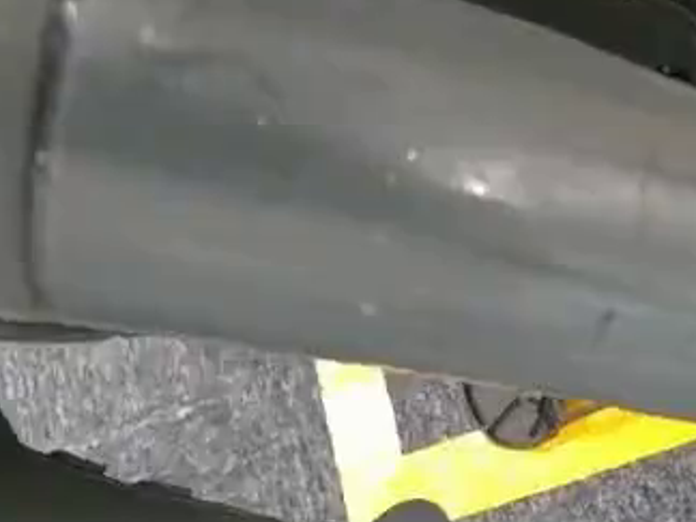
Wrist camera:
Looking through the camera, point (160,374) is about 0.89 m away.
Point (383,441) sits 0.75 m from the camera.
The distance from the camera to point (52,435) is 0.95 m.
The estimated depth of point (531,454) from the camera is 0.67 m.
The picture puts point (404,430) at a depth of 0.74 m.
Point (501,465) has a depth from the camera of 0.68 m.
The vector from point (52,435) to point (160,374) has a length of 0.14 m.
